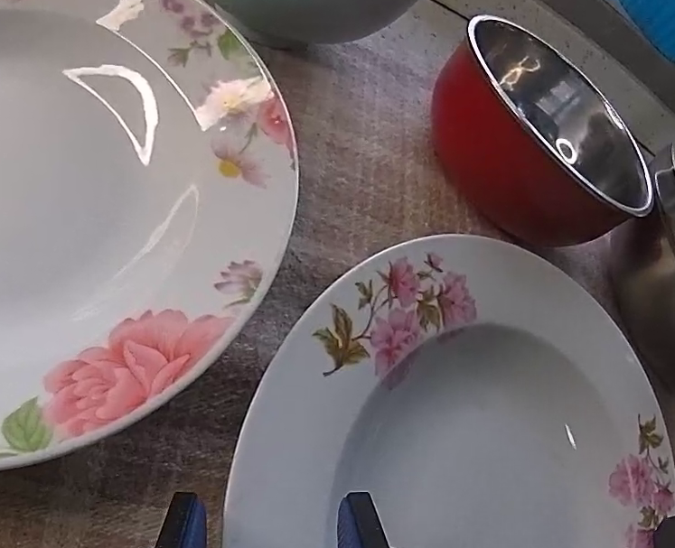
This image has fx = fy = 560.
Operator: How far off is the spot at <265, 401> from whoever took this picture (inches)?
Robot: 5.2
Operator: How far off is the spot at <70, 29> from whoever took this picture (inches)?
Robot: 6.5
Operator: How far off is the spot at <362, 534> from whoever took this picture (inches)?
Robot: 3.9
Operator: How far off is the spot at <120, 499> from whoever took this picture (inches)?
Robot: 5.1
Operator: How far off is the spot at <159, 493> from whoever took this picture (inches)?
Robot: 5.4
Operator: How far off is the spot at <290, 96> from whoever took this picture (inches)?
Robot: 8.7
